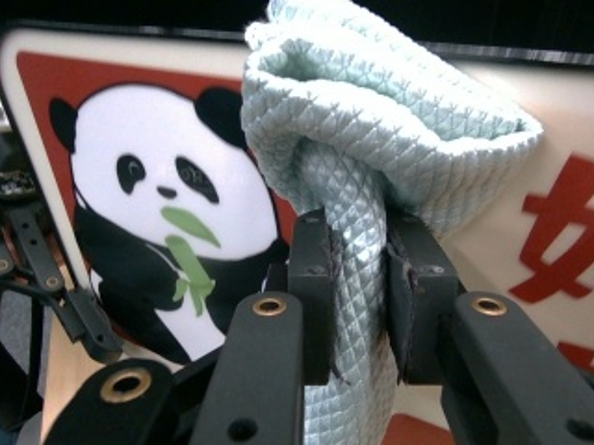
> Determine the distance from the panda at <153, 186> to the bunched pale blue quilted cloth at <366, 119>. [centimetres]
9.9
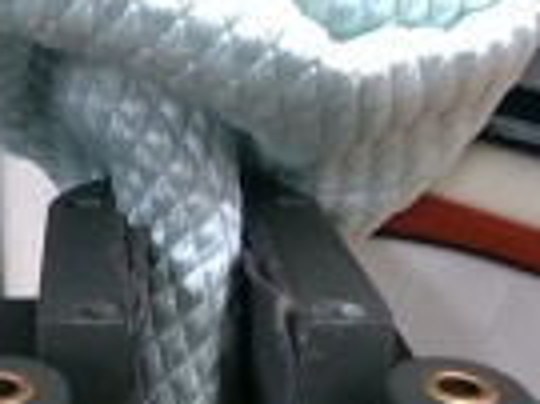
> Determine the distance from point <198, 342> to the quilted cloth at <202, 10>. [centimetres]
3.2
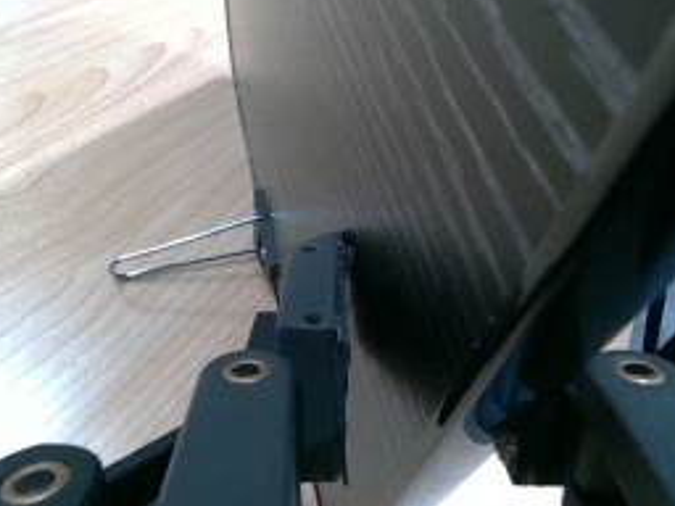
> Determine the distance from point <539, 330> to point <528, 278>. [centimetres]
0.8
